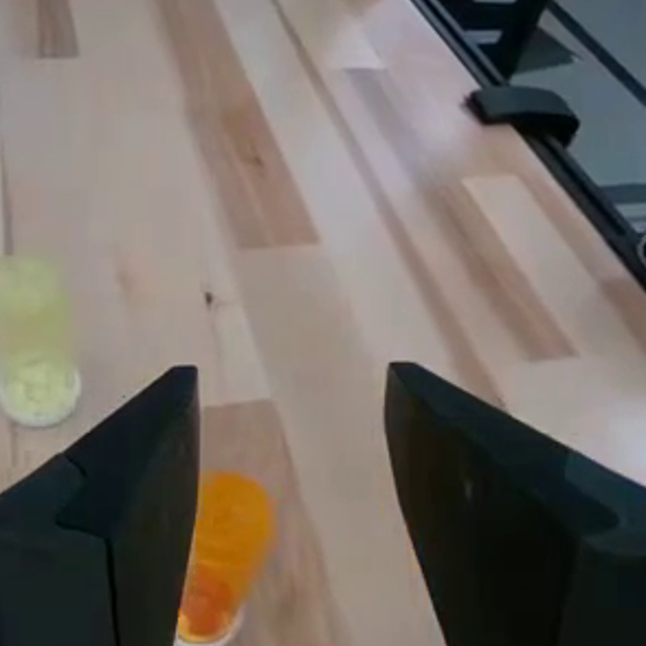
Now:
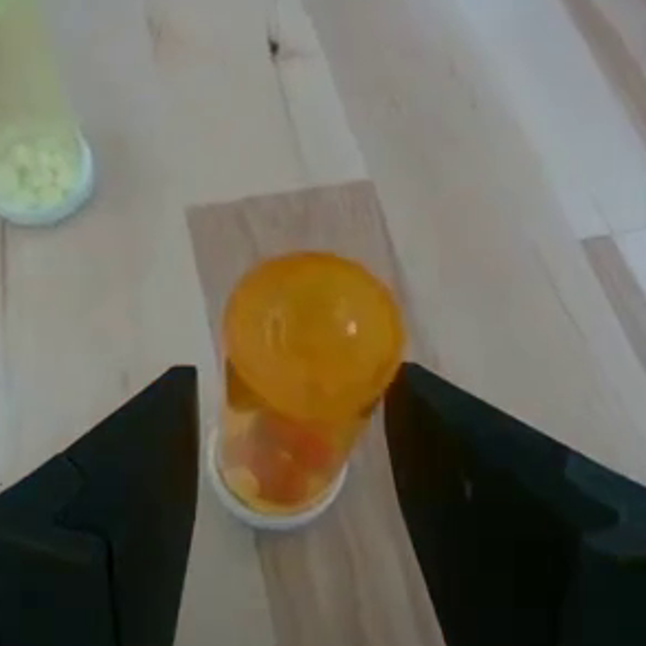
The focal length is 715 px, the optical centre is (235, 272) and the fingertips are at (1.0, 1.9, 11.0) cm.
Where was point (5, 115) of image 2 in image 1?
[21, 344]
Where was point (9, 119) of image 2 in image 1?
[23, 347]
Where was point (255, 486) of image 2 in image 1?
[187, 624]
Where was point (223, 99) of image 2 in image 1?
[171, 335]
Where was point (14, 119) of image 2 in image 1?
[26, 347]
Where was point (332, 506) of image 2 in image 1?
[238, 636]
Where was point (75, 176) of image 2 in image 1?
[68, 392]
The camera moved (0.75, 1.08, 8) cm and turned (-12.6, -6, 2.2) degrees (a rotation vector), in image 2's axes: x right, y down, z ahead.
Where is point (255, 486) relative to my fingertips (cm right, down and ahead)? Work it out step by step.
Match in image 1: (187, 624)
Lens distortion: too large to triangulate
Estimated depth ~ 11.9 cm
Right of the camera = (x - centre x) * depth / focal length = (255 - 235) * 11.9 / 715 = 0.3 cm
Down from the camera = (y - centre y) * depth / focal length = (486 - 272) * 11.9 / 715 = 3.6 cm
Offset = (right, down, depth) - fingertips = (0.3, 3.6, 11.9) - (1.0, 1.9, 11.0) = (-0.7, 1.7, 0.9) cm
Between the fingers? no
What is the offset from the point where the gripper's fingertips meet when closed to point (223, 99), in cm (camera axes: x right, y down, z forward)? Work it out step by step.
Match in image 1: (171, 335)
Lens distortion: small
Without the rotation = (171, 335) rotated by (12.6, 6, -2.2) degrees = (246, 178)
Disparity in y = 178 - 99 = 79 px
Pixels from centre = 178 - 272 = -94 px
Depth = (focal length * move down - pixels from centre * move ahead) / disparity = (715 * 1.08 - (-94) * 8) / 79 = (772.2 - (-752)) / 79 = 1524.2 / 79 = 19.3 cm
Right of the camera = (x - centre x) * depth / focal length = (223 - 235) * 19.3 / 715 = -0.3 cm
Down from the camera = (y - centre y) * depth / focal length = (99 - 272) * 19.3 / 715 = -4.7 cm
Offset = (right, down, depth) - fingertips = (-0.3, -4.7, 19.3) - (1.0, 1.9, 11.0) = (-1.3, -6.6, 8.3) cm
Between the fingers? no
